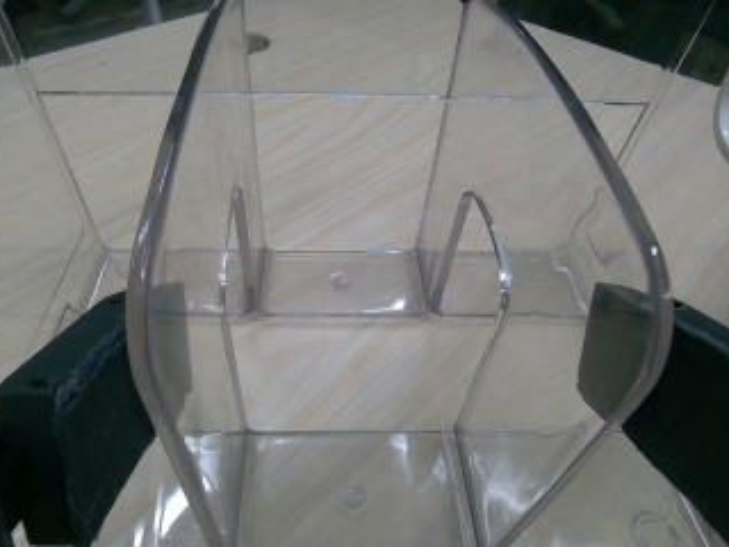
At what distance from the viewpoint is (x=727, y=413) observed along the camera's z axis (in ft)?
0.224

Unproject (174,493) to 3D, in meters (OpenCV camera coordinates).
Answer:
(-0.066, 0.076, 0.166)

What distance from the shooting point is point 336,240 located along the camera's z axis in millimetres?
259

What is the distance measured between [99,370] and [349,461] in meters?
0.130

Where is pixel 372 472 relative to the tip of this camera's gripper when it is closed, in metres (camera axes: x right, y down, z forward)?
(-0.002, 0.065, 0.064)

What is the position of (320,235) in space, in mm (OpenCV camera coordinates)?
(-24, -20, 260)

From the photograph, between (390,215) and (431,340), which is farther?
(390,215)

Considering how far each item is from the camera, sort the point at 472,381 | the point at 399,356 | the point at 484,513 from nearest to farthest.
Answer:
the point at 484,513, the point at 472,381, the point at 399,356

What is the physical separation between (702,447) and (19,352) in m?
0.232

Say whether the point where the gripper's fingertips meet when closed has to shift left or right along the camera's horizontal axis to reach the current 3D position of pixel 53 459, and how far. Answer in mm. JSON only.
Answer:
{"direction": "left", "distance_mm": 42}

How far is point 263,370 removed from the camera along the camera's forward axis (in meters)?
0.202

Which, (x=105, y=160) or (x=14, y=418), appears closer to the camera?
(x=14, y=418)

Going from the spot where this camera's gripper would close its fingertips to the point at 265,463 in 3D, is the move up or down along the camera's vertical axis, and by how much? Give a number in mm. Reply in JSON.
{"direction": "down", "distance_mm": 62}

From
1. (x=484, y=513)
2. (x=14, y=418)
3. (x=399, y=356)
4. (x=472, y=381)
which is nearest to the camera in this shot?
(x=14, y=418)

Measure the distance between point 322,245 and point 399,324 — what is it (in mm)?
62

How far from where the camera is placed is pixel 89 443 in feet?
0.209

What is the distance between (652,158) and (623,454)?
224 mm

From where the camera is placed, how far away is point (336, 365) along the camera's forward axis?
20.7 cm

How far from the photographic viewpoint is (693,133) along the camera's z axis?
354 millimetres

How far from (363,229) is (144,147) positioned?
0.157 meters

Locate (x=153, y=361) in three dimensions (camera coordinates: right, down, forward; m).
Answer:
(-0.031, 0.013, 0.070)

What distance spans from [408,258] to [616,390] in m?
0.175

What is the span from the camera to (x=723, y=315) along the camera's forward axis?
0.243m

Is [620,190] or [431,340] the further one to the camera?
[431,340]

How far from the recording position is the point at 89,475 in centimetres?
6.4

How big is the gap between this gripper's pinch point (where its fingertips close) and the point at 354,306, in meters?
0.117

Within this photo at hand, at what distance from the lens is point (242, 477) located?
0.172 meters
